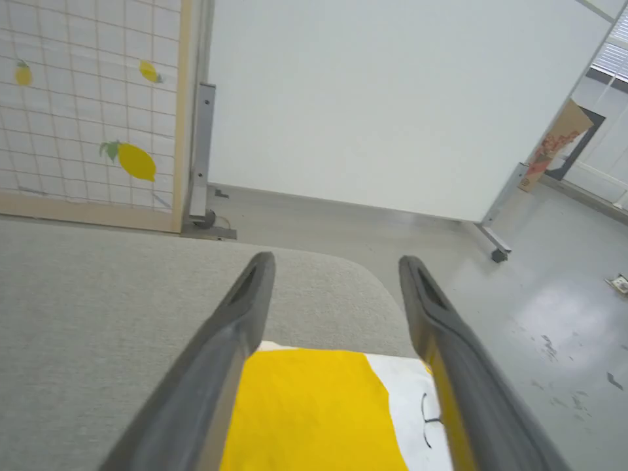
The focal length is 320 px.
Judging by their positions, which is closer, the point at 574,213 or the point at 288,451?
the point at 288,451

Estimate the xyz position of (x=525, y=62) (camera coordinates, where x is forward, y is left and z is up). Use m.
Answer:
(0.984, -0.676, 0.552)

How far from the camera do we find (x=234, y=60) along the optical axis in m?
0.85

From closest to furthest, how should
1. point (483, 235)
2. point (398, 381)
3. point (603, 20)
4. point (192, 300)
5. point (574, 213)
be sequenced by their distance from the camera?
point (398, 381) < point (192, 300) < point (603, 20) < point (483, 235) < point (574, 213)

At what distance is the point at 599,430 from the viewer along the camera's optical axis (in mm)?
737

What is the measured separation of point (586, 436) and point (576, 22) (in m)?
1.17

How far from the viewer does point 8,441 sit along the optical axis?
7.27 inches

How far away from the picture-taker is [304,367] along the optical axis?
25.5 centimetres

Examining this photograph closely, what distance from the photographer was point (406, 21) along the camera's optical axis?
860 millimetres

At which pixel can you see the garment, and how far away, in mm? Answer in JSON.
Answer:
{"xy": [305, 413], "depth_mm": 227}

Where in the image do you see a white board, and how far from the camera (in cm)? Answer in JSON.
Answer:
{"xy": [390, 97], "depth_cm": 98.1}

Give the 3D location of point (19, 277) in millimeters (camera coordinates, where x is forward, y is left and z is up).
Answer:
(278, 253, -36)

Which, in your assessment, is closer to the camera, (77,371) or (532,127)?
(77,371)

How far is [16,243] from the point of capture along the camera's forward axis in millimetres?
312

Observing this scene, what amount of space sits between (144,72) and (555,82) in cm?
124.1

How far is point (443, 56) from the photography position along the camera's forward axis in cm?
93.2

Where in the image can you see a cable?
[624, 284]

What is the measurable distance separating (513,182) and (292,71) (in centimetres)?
97.3

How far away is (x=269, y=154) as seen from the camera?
1.02m

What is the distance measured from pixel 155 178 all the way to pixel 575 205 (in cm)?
265.3
